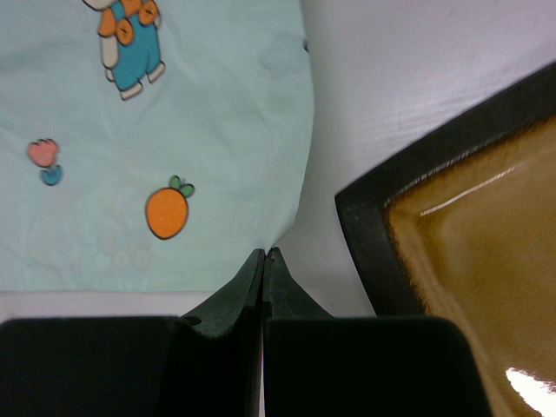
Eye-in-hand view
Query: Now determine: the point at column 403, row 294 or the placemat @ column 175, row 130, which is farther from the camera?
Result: The placemat @ column 175, row 130 is the farther one.
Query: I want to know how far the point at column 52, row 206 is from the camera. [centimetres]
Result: Roughly 29.7 cm.
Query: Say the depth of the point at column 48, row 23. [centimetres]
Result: Approximately 28.5 cm.
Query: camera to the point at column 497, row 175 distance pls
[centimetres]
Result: About 17.1 cm.
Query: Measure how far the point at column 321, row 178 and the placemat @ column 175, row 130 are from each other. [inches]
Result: Somewhere around 4.4 in.
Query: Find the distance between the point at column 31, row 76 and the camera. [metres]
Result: Estimated at 0.295 m.
